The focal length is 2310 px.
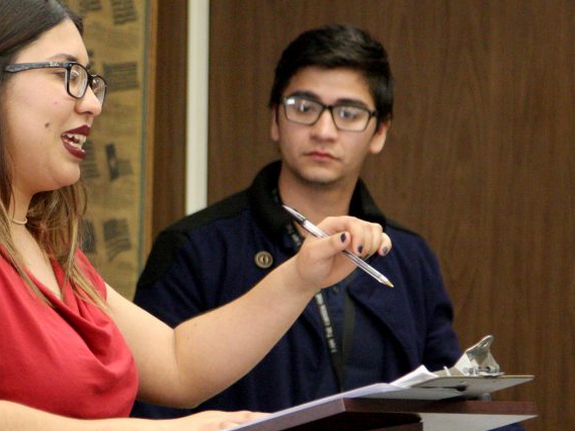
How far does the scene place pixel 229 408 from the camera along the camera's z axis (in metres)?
4.87

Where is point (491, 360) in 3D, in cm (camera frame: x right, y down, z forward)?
(24, 17, 268)

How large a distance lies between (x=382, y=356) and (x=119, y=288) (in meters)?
1.57

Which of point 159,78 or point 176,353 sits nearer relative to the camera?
point 176,353

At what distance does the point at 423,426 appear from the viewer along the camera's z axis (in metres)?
2.85

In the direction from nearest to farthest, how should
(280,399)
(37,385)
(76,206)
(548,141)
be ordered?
(37,385) < (76,206) < (280,399) < (548,141)

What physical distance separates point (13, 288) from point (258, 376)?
1.99 meters

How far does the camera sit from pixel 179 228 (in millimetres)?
5079

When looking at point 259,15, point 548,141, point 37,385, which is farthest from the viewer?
point 259,15

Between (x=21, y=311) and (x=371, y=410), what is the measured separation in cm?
67

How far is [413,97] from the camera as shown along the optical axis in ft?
20.3

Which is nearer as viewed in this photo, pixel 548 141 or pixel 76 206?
pixel 76 206

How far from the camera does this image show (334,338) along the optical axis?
4931 mm

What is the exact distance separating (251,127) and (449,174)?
0.87m

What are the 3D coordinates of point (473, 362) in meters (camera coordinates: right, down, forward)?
(0.21, 0.17, 2.62)

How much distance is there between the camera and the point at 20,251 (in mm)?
3155

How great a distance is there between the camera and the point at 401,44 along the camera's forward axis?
6236 millimetres

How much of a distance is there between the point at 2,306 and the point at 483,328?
315 cm

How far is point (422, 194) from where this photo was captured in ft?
20.1

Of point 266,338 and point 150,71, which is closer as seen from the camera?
point 266,338

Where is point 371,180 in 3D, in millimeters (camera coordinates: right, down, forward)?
(227, -95, 6310)

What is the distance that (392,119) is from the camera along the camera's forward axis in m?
5.83

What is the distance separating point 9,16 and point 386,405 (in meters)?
0.93
